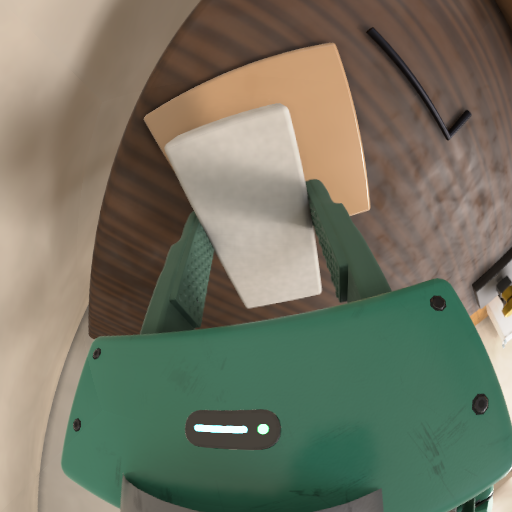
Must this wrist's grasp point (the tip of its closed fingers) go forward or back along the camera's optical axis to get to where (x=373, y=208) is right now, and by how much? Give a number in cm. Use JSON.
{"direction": "forward", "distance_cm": 5.8}

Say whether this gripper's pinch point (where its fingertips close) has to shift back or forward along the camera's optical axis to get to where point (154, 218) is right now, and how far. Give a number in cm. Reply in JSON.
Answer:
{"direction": "forward", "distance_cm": 6.1}

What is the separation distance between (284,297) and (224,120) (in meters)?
0.123

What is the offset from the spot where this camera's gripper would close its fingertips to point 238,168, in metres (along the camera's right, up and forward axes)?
(-0.009, 0.007, -0.042)

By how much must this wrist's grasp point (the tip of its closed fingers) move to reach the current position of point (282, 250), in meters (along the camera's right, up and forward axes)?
(0.015, -0.030, -0.008)

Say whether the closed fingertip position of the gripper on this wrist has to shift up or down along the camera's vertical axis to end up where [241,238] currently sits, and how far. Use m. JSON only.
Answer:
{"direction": "down", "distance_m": 0.024}

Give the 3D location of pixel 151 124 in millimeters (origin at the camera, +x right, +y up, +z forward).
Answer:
(-78, 98, 138)

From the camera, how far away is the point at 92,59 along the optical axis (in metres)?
0.235

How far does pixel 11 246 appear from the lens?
28.0cm

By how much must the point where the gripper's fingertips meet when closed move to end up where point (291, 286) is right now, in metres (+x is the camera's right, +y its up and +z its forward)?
(0.024, -0.055, 0.014)

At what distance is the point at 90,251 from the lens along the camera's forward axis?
958mm

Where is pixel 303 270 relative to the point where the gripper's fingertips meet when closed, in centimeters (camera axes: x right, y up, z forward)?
(3.0, -4.3, 0.3)

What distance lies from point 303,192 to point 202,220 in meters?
0.055

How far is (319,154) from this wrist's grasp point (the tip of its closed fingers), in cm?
6.8

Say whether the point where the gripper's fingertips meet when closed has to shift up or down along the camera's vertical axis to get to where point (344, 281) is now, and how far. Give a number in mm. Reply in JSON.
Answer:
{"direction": "down", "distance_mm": 43}

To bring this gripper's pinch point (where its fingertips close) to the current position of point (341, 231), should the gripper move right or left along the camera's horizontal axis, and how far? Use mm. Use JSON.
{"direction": "right", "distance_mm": 32}

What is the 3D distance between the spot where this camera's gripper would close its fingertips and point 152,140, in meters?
0.103

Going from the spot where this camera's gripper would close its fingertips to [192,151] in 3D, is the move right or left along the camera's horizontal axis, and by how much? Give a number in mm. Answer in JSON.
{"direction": "left", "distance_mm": 29}

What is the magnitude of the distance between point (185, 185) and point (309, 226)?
0.069 metres

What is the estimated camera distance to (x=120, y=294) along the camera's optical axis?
284mm
